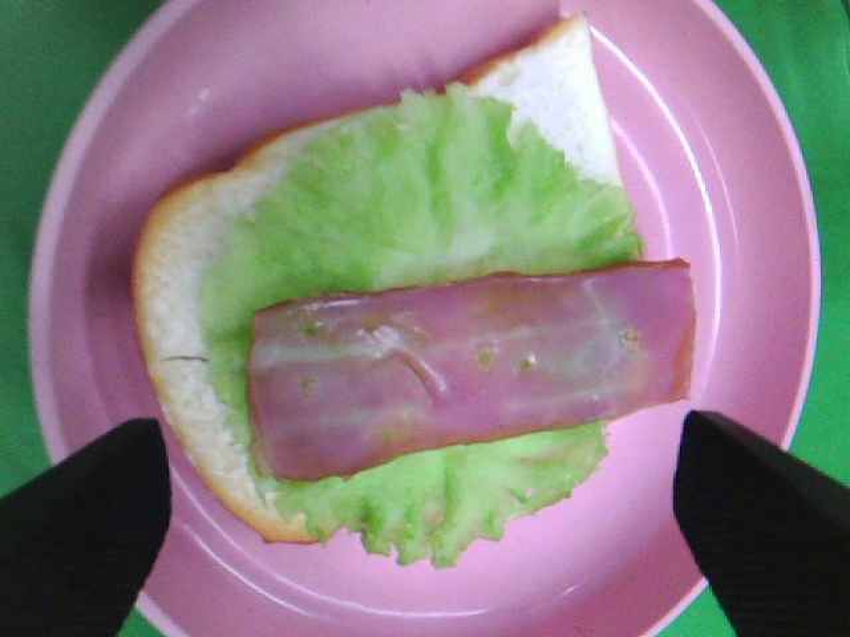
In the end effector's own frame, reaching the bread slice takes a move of 0.03m right, 0.06m up and 0.08m forward.
